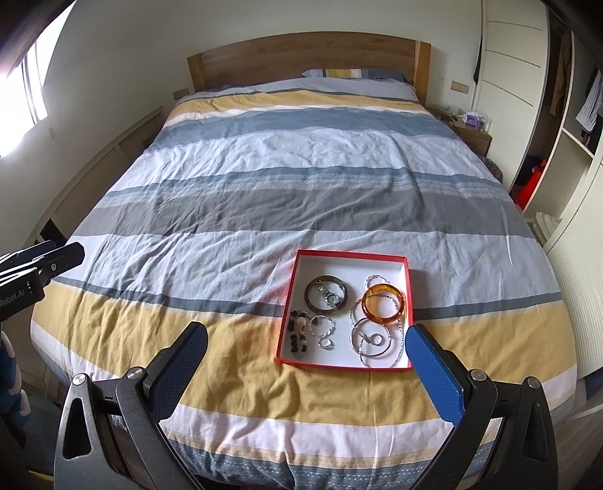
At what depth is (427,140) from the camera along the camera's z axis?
779 millimetres

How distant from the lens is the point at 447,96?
1320 millimetres

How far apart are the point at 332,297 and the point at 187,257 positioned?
1.090 feet

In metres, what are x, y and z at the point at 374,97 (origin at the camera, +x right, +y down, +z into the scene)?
(0.419, -0.992, 1.152)

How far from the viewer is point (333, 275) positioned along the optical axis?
433 mm

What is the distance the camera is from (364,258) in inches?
16.73

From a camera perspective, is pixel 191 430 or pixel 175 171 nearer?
pixel 191 430

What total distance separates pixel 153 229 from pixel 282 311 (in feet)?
1.471

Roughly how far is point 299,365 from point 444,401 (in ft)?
0.970

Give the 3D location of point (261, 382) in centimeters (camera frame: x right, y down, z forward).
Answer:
(-7.0, 19.5, 31.9)

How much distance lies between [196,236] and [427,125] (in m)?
1.108

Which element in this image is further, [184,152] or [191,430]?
[184,152]

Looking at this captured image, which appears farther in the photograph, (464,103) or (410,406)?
(464,103)

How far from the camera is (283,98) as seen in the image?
3.744ft

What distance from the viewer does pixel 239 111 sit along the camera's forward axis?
44.36 inches

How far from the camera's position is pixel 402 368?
0.293 metres

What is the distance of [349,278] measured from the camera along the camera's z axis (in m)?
0.427

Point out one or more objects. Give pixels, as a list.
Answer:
- amber bangle [383,303]
- dark bangle [326,295]
